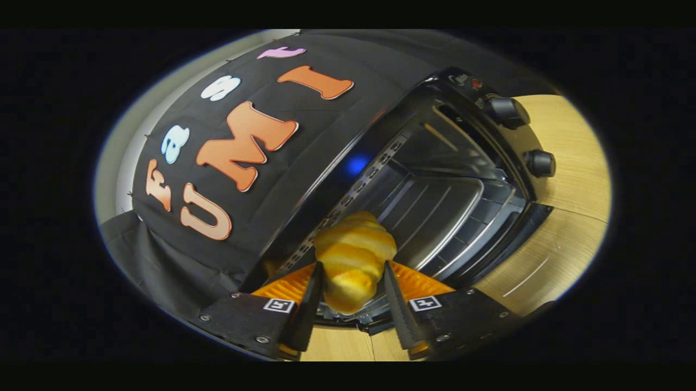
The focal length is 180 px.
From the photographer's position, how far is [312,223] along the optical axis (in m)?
0.112

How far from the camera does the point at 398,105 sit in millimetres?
101

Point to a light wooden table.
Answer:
(571, 157)

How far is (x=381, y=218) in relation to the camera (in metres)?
0.272

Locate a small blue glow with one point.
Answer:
(356, 163)

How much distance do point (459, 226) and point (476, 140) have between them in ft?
0.284

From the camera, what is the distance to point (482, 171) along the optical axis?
0.138 meters

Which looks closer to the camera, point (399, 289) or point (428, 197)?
point (399, 289)

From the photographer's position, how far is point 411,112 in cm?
10.5

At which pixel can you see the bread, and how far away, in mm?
(353, 260), 131 mm

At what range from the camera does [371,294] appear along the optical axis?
0.118m

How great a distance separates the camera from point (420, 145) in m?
0.189

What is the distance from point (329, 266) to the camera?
130 mm

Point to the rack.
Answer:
(435, 217)

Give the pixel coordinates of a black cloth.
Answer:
(304,141)

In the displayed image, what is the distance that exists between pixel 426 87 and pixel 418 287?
15.9 cm

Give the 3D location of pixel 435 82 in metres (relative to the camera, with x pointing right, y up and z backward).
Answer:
(0.061, 0.102, -0.091)

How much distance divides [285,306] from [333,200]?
7.6 cm

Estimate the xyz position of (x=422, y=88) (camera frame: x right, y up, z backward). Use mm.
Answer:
(51, 96, -96)

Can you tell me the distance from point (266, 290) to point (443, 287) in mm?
109

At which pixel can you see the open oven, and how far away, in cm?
(462, 179), 16.4 cm

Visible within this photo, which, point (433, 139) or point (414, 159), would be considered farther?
point (414, 159)

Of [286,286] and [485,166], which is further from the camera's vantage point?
[485,166]
